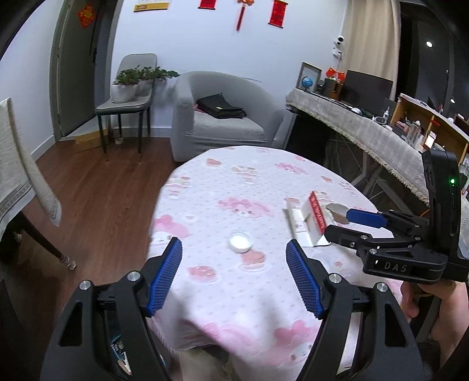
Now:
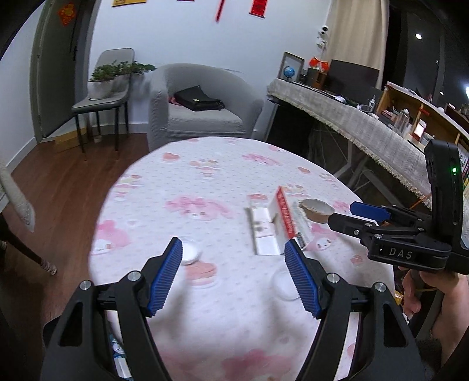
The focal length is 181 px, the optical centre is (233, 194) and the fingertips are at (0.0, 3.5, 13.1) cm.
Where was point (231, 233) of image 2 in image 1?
[274, 228]
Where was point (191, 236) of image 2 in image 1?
[243, 230]
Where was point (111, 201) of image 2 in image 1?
[166, 198]
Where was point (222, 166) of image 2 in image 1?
[259, 173]
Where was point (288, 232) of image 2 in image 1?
[321, 228]
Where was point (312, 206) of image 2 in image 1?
[335, 209]
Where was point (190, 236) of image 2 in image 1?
[242, 230]
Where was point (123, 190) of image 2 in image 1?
[175, 189]
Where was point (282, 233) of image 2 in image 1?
[315, 229]
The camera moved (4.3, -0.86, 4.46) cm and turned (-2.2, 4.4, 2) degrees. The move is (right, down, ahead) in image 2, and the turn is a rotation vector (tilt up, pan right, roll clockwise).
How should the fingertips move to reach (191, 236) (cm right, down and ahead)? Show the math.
Same point in image 1: (243, 230)
Lens distortion: small
With the camera's turn undone = (243, 230) rotated by (2.2, -4.4, -2) degrees = (230, 223)
Parallax in x = 230 - 191 = 39 px
Pixels from centre = 230 - 233 = -3 px
Depth = (focal length * move right - pixels from centre * move ahead) / parallax = (181 * 4.3 - (-3) * 4.46) / 39 = (778.3 - (-13.38)) / 39 = 791.68 / 39 = 20.3 cm
Right of the camera ≈ -4.9 cm
Down from the camera ≈ 4.9 cm
Offset = (right, down, depth) - fingertips = (-4.9, 4.9, 20.3) - (0.0, 3.5, 13.1) = (-4.9, 1.4, 7.2) cm
Between the fingers? no
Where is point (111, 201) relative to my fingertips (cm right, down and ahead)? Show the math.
Same point in image 1: (166, 198)
Lens distortion: too large to triangulate
Estimated depth ≈ 19.9 cm
Right of the camera ≈ -16.0 cm
Down from the camera ≈ 0.9 cm
Offset = (right, down, depth) - fingertips = (-16.0, 0.9, 19.9) - (0.0, 3.5, 13.1) = (-16.0, -2.6, 6.8) cm
Between the fingers? no
